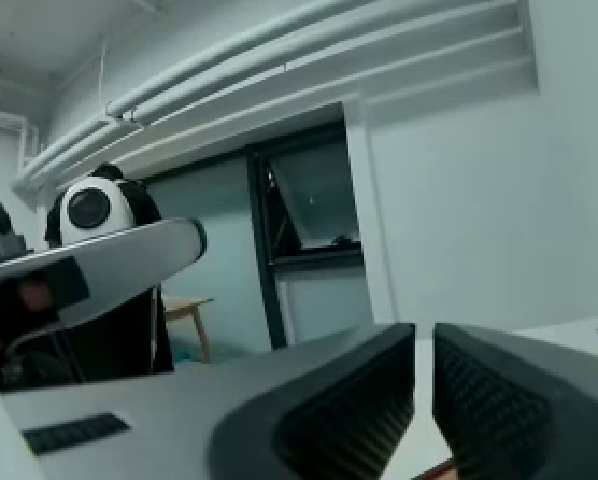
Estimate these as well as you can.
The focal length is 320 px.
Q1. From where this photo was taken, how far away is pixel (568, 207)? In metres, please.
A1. Approx. 0.997 metres

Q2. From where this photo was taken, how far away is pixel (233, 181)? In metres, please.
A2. Approx. 2.401 metres

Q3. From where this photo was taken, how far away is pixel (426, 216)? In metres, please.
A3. Approx. 1.422 metres

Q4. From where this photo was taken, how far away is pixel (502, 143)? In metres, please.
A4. Approx. 1.189 metres

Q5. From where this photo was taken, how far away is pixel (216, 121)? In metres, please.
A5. Approx. 2.097 metres

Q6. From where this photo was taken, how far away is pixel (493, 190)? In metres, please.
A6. Approx. 1.237 metres

